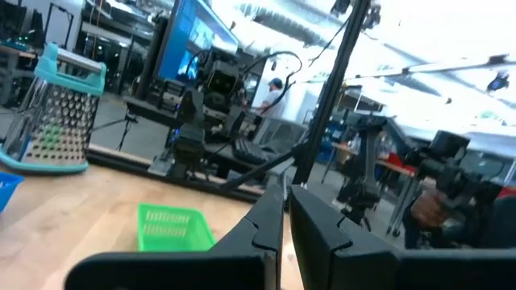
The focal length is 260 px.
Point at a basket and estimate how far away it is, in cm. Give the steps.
Position in the image: (174, 230)
Opposite edges: (138, 227), (209, 229)
Span in pixels = sqrt((209 - 138)^2 + (229 - 227)^2) = 71 px
Real span: about 12.3 cm
Depth = focal length * real span / span in pixels = 260 * 12.3 / 71 = 45.0 cm
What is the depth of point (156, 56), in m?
1.110
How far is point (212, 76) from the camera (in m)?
0.468
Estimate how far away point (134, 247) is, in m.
0.420
